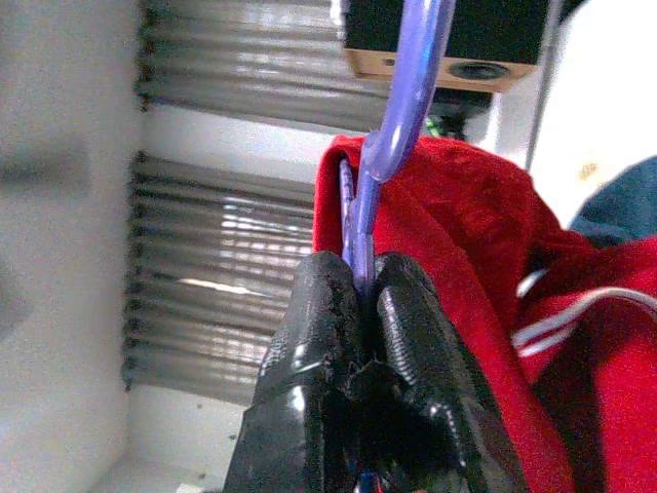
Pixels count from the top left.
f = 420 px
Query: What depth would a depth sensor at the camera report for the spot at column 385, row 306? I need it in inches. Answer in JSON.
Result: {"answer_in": 3}
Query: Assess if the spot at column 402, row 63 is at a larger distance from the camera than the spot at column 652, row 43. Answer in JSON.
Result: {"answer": false}
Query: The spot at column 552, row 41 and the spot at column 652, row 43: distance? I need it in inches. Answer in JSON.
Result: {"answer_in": 13}
